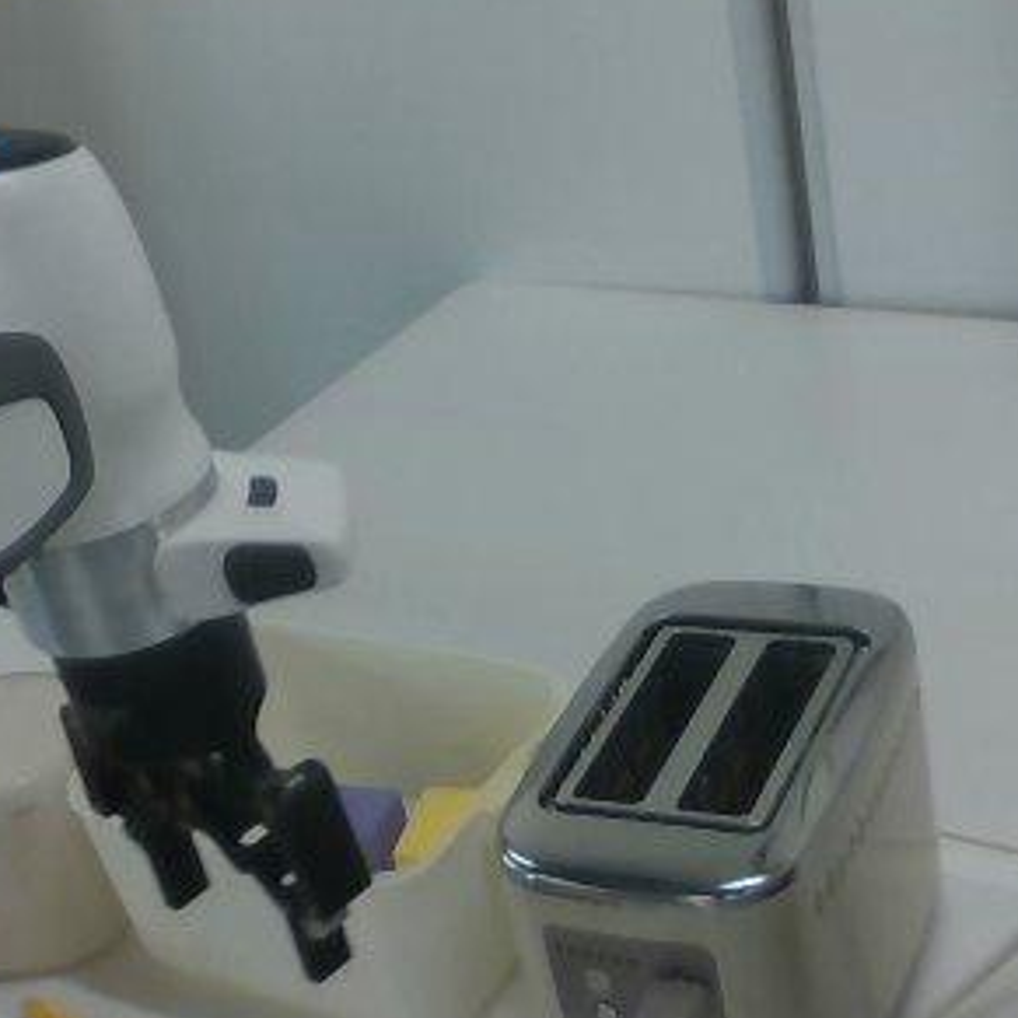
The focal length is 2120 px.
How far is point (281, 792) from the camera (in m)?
0.782
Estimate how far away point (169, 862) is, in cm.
90.0
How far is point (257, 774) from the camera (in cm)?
80.1
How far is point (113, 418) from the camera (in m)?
0.714
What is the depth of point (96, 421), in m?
0.710
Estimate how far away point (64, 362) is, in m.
0.695
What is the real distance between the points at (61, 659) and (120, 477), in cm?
9.2
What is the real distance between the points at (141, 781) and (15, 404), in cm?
21.2
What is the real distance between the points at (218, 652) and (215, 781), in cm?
5.6
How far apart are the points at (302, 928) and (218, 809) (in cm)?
5.8
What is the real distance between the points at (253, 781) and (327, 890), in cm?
5.0
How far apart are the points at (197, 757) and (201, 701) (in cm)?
3.2
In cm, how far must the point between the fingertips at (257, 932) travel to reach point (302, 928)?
5.8
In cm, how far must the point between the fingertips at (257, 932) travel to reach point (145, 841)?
6.1
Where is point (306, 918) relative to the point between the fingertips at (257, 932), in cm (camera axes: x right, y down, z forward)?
2.3, -1.2, -5.7
